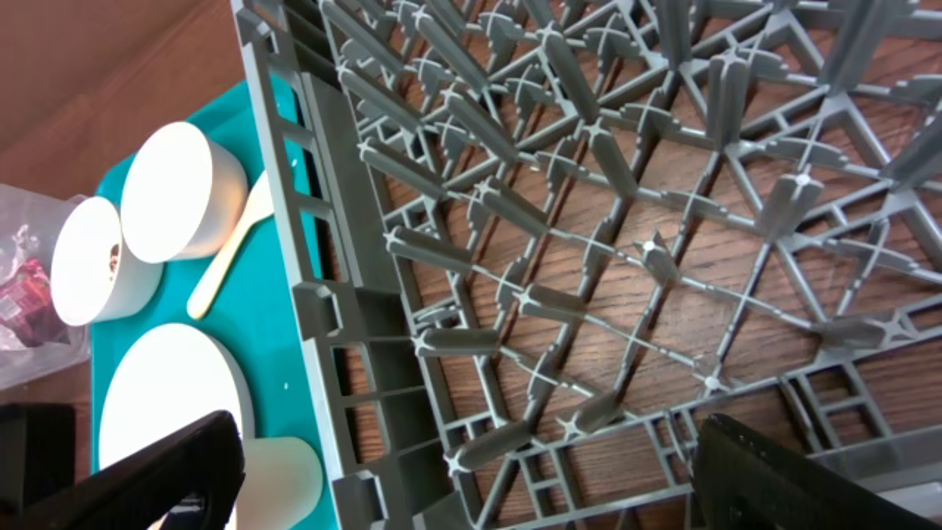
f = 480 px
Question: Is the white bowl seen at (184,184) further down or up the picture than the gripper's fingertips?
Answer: up

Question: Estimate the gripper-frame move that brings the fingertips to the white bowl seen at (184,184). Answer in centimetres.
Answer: left 23.2 centimeters; down 3.1 centimeters; forward 30.4 centimeters

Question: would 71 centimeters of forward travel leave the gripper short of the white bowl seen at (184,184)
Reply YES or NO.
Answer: NO

